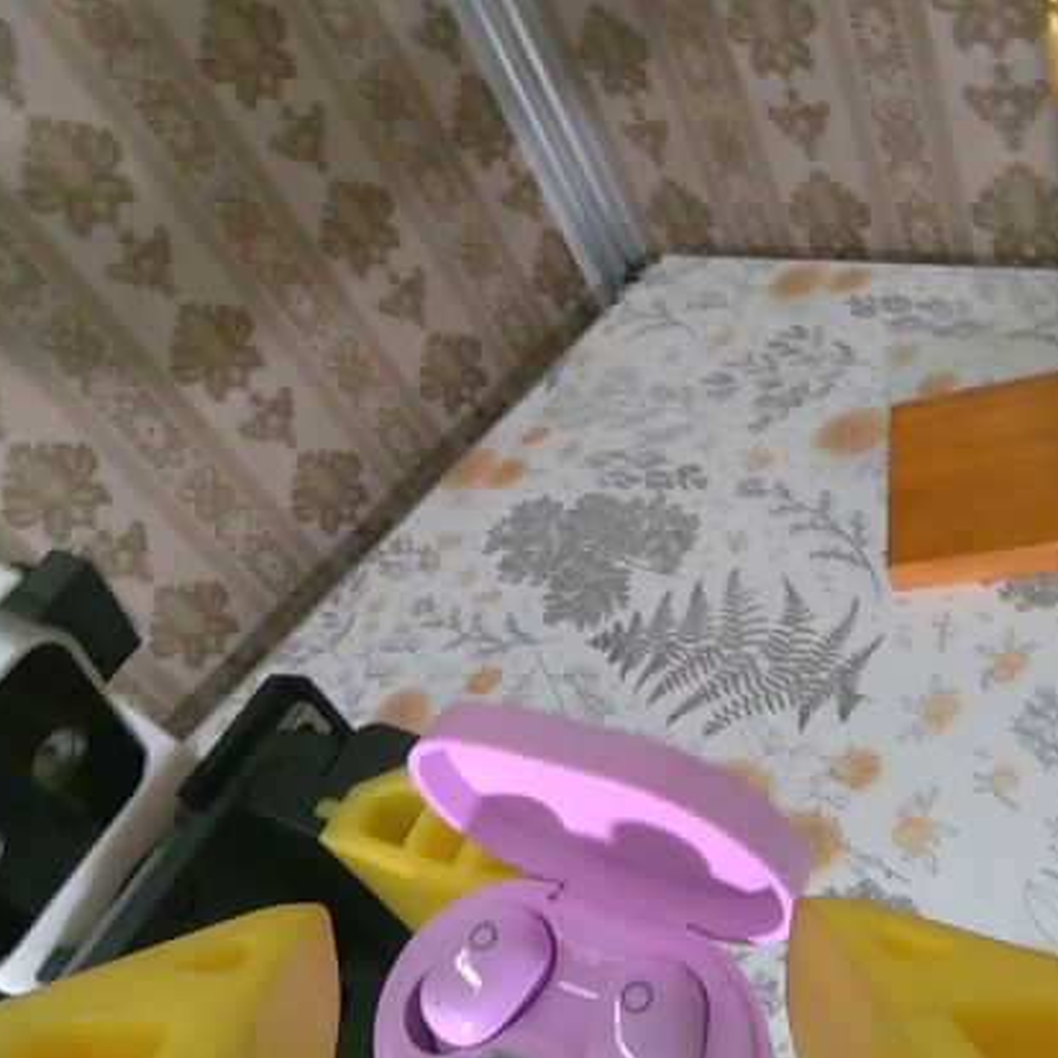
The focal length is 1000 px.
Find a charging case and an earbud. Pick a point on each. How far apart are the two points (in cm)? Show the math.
Charging case: pixel (649, 854), depth ≈ 14.8 cm
Earbud: pixel (488, 979), depth ≈ 13.9 cm
Gap in the image plane ≈ 2.8 cm
Depth gap = 14.8 − 13.9 = 0.9 cm
Distance = √(gap in the image plane² + depth gap²) = √(2.8² + 0.9²) = 2.9 cm
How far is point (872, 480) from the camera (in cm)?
53.9
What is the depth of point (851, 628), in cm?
47.7
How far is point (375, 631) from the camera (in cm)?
64.9
